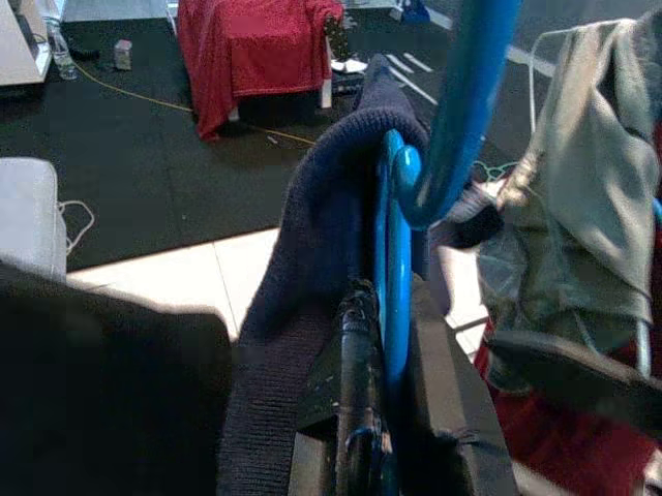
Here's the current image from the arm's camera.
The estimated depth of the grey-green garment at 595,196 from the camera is 12.2in.
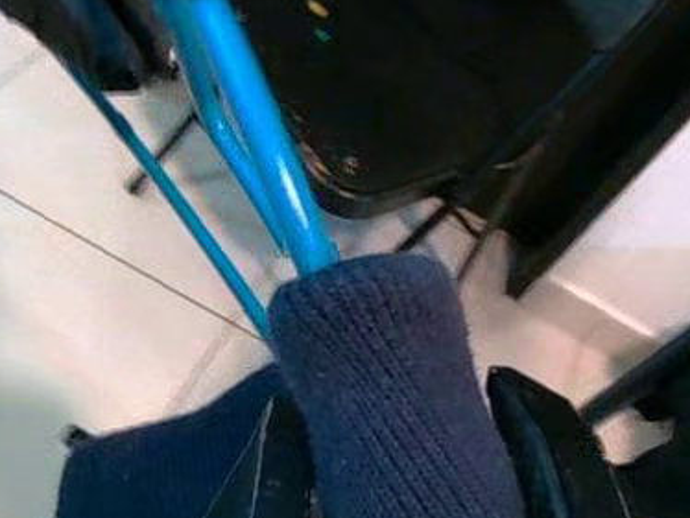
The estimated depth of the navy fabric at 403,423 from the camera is 2.8in.
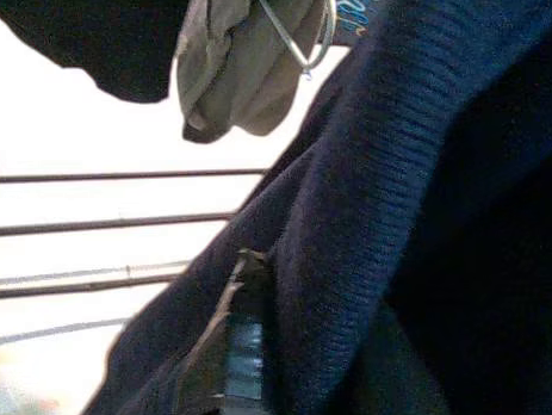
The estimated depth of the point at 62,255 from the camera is 30.2in.
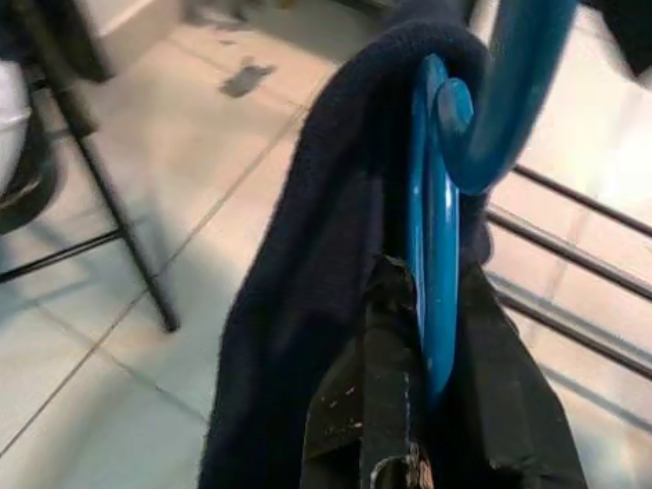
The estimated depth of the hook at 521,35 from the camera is 2.0in.
